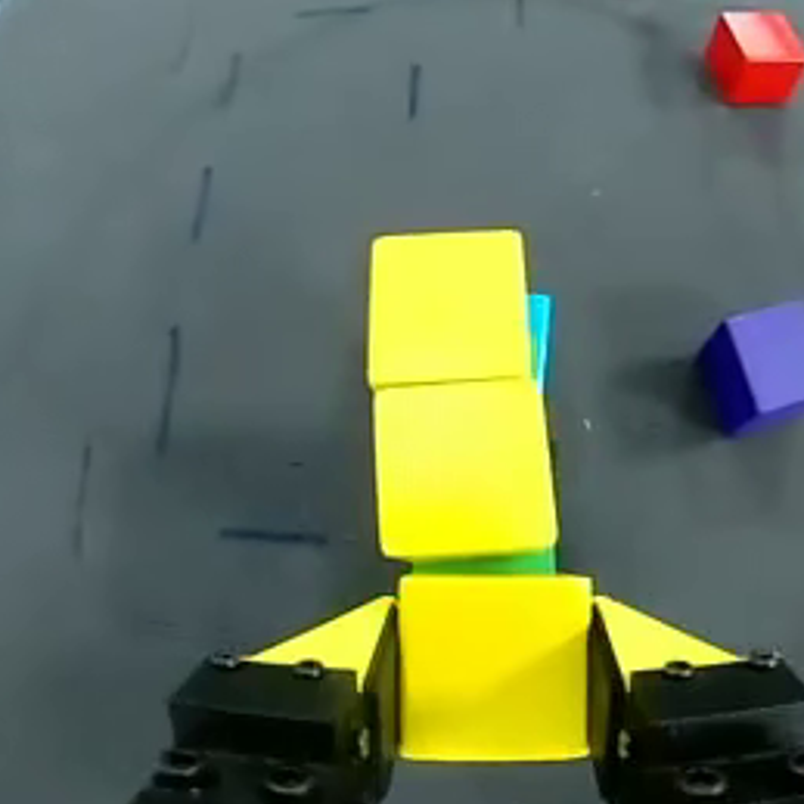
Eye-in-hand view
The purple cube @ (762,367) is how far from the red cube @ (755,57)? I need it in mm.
It's about 133 mm.

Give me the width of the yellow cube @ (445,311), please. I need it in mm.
It measures about 29 mm.

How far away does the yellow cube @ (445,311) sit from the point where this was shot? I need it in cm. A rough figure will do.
12 cm from the camera.

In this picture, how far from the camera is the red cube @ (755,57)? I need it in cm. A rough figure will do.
It's 23 cm away.

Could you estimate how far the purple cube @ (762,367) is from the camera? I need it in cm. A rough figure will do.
About 18 cm from the camera.

